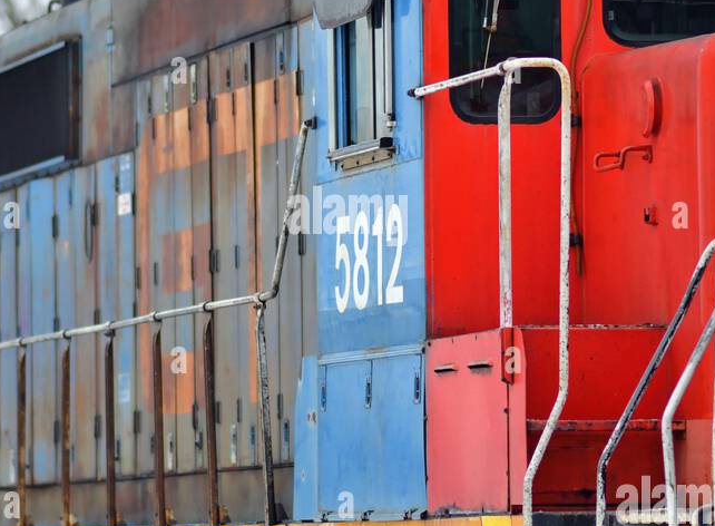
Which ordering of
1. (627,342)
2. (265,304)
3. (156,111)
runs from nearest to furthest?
(627,342) < (265,304) < (156,111)

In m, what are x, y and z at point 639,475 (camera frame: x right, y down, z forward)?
(0.94, 0.71, 16.72)

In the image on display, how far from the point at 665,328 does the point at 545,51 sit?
125cm

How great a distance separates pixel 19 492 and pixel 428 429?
26.9ft

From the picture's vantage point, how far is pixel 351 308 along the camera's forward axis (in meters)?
18.8

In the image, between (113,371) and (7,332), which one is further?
(7,332)

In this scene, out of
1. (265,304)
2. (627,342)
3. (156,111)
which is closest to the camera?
(627,342)

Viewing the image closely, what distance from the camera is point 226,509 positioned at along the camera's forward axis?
21873 mm

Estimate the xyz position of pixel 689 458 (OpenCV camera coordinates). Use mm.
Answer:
(1093, 643, 16455)

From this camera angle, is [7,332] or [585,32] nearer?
[585,32]

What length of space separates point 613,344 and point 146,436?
7473 millimetres

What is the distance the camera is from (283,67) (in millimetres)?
21282

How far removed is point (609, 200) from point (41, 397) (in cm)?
949

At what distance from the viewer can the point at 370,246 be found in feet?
60.6

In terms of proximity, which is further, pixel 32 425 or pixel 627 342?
pixel 32 425

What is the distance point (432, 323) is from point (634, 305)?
73 cm

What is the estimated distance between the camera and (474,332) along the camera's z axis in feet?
56.0

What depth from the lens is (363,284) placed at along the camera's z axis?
18594 mm

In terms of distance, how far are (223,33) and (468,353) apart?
20.4 ft

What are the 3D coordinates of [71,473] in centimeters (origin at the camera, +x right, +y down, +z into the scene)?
(-146, 107, 2559)

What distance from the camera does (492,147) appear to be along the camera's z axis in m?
17.4

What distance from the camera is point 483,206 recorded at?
17.5 metres

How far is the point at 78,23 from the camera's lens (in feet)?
85.7
